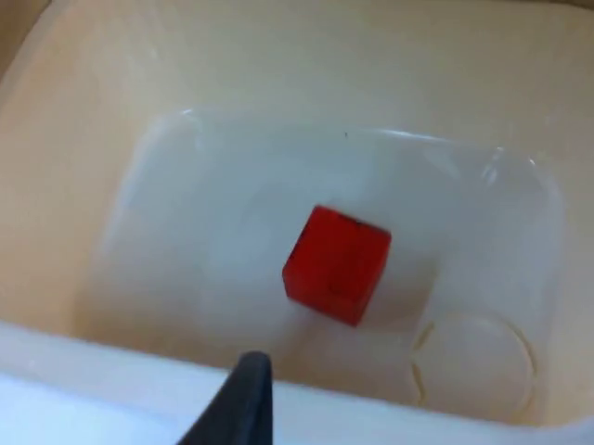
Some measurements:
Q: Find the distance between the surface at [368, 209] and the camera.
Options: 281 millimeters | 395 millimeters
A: 395 millimeters
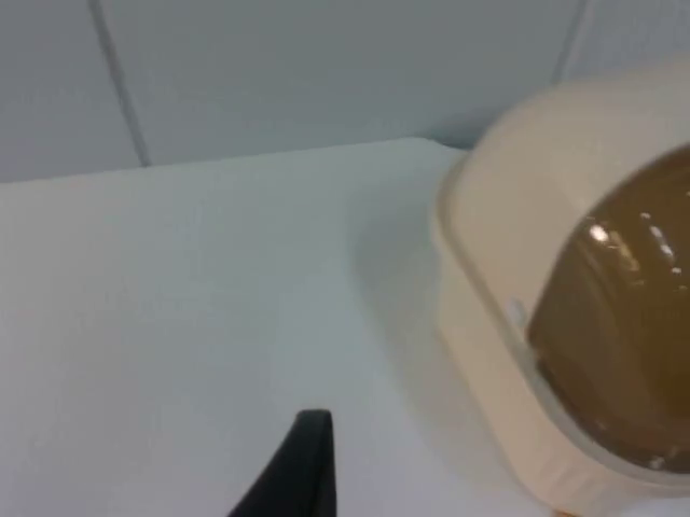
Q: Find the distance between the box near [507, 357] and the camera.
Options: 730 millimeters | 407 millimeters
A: 407 millimeters
